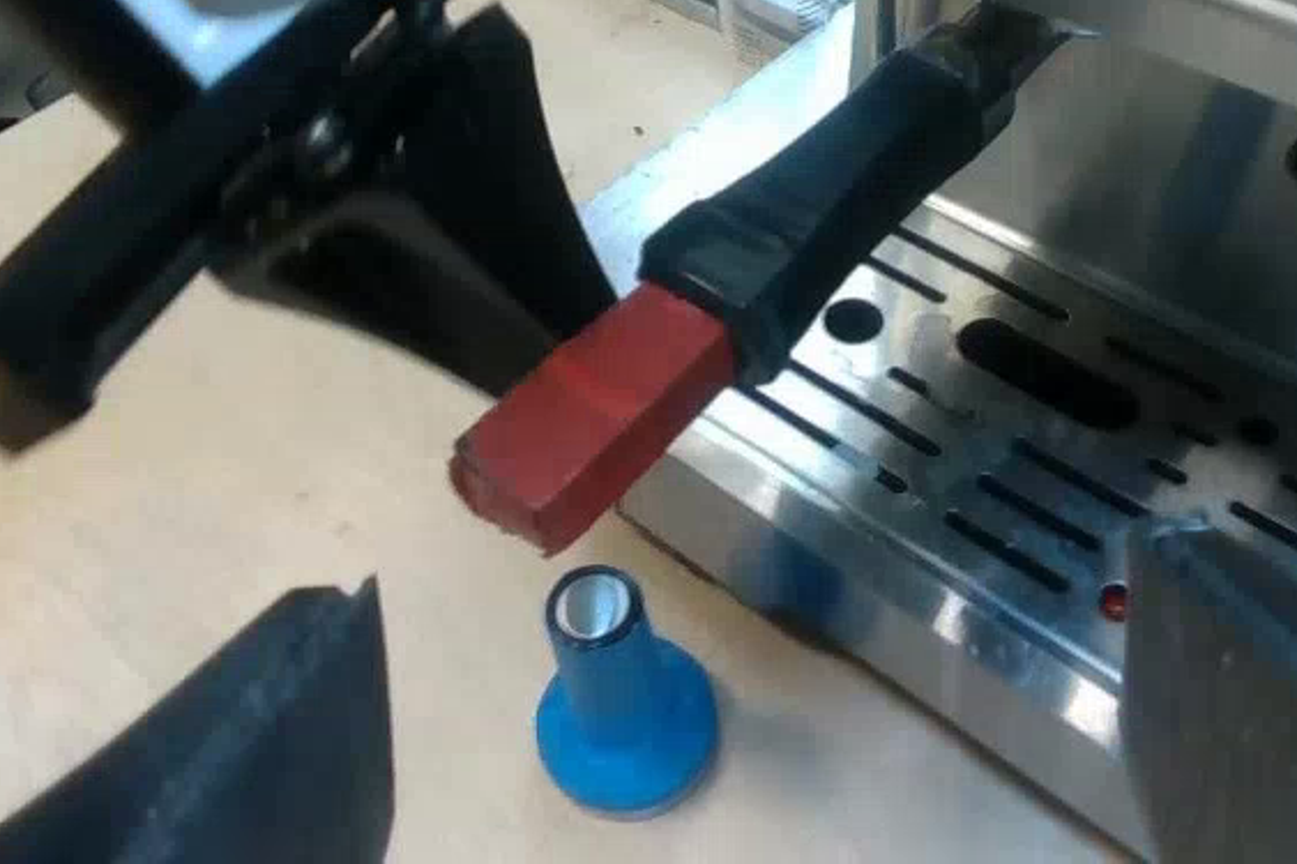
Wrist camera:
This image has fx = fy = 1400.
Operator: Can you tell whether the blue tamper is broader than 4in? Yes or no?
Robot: No.
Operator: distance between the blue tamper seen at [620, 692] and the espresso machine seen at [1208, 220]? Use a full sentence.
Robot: As the crow flies, the blue tamper to the espresso machine is 7.9in.
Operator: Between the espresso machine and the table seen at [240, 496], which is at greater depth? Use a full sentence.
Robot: Measured from the camera, the farther of the espresso machine and the table is the table.
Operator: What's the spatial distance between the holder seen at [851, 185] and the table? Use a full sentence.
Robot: The distance separating the holder and the table is roughly 11.5in.
